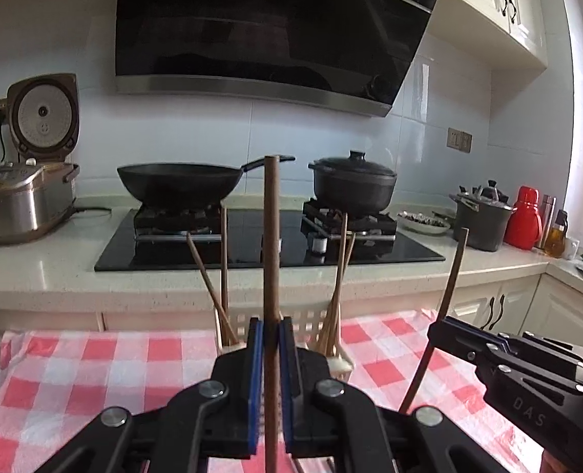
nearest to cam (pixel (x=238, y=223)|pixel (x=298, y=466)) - Pixel (x=298, y=466).
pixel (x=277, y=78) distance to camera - 0.87 m.
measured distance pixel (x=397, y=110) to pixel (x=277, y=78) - 0.55 m.
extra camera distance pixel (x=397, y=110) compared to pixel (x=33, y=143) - 0.46 m.
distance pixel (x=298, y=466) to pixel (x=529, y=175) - 1.49 m.
